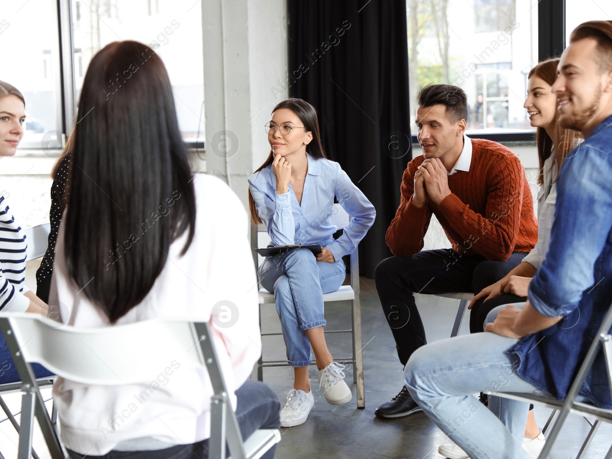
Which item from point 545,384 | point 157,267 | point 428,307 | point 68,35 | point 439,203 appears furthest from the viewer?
point 68,35

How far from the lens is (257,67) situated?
13.8 feet

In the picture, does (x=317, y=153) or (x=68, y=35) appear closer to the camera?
(x=317, y=153)

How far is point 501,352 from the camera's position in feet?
3.90

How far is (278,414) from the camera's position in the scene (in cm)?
118

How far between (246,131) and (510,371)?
3.26 m

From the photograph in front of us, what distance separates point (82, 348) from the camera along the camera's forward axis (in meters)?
0.85

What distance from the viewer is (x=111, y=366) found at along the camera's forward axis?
86 cm

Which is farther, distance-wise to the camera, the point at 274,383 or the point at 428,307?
the point at 428,307

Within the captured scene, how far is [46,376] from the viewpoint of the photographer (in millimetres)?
1465

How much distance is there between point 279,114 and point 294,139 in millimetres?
119

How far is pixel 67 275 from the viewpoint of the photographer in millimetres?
962

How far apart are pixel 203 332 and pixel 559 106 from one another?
83 cm

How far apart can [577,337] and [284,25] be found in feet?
12.6

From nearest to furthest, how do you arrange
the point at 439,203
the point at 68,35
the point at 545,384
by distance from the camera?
1. the point at 545,384
2. the point at 439,203
3. the point at 68,35

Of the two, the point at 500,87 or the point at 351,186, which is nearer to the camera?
the point at 351,186

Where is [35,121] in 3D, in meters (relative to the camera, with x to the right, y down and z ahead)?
(-2.58, -1.03, 5.59)

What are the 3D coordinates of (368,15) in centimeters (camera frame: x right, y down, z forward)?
(44, -152, 413)

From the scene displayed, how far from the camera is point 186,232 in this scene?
37.0 inches

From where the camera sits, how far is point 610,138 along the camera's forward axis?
104 centimetres

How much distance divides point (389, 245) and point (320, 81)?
2.48 meters

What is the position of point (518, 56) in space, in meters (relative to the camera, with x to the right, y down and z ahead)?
(1.49, -1.21, 4.07)

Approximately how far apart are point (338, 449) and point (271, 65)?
3203 millimetres
